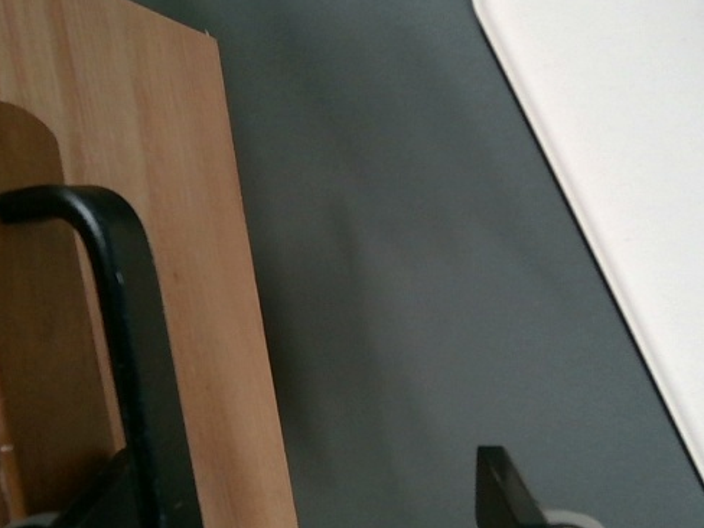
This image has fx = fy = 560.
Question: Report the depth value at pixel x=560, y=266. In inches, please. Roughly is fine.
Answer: About 13 in.

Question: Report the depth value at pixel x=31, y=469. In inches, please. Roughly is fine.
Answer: About 5 in.

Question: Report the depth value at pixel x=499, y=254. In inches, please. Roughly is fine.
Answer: About 14 in.

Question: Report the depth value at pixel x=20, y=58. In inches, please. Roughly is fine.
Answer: About 6 in.

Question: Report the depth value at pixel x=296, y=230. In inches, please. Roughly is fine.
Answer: About 16 in.

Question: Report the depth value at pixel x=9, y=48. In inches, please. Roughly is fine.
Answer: About 6 in.

